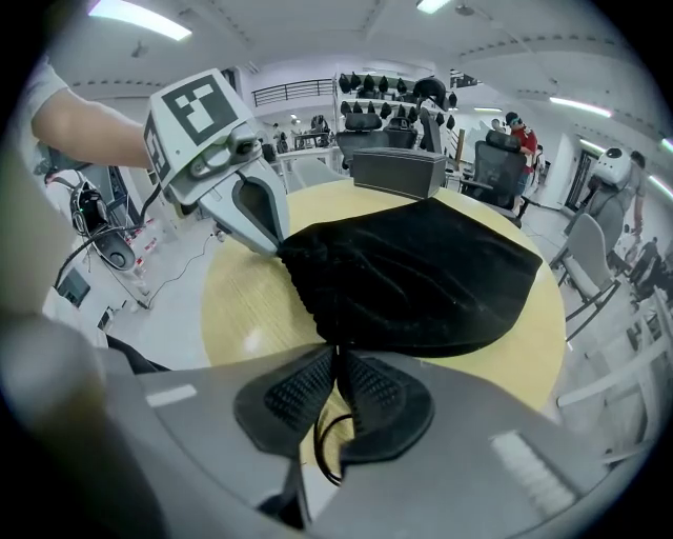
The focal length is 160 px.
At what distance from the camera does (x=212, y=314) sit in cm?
14.6

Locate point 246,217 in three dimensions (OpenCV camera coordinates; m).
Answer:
(-0.095, -0.048, 0.142)

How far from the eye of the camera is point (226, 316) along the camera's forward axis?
5.67 inches

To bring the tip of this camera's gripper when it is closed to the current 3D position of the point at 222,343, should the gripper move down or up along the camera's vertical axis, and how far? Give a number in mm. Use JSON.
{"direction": "down", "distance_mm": 22}

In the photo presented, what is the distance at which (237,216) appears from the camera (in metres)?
0.135

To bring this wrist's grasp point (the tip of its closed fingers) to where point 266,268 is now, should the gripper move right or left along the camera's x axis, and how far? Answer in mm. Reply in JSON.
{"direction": "left", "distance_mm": 88}

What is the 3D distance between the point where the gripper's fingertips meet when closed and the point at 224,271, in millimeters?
190

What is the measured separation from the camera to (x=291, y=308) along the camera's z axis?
14.8 cm

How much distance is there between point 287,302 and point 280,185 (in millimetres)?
136

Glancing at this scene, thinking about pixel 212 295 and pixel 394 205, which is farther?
pixel 394 205

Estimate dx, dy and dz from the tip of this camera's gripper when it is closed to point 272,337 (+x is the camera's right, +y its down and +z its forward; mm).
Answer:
(-53, 11, 21)

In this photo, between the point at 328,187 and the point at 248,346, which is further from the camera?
the point at 328,187

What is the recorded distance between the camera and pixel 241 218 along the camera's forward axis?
0.139 m

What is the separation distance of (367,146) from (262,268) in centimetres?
152.7

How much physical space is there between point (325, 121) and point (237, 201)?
12.917ft

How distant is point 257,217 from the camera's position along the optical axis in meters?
0.176

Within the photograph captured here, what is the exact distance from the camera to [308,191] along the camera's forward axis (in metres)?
0.417

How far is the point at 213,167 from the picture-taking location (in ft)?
0.346

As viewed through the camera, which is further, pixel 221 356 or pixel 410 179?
pixel 410 179

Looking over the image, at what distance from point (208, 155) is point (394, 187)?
0.352m

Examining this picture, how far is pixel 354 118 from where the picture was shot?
1.092 m

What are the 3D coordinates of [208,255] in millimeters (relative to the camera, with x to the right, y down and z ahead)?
(-1309, -96, 1307)

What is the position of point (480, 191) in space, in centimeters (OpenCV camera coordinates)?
(127.9, -67.8, 109.5)

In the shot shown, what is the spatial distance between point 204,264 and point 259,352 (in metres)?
1.615

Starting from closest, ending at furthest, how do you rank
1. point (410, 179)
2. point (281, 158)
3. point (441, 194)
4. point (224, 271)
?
point (224, 271) → point (410, 179) → point (441, 194) → point (281, 158)

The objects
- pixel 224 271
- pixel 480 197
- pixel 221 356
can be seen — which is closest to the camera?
pixel 221 356
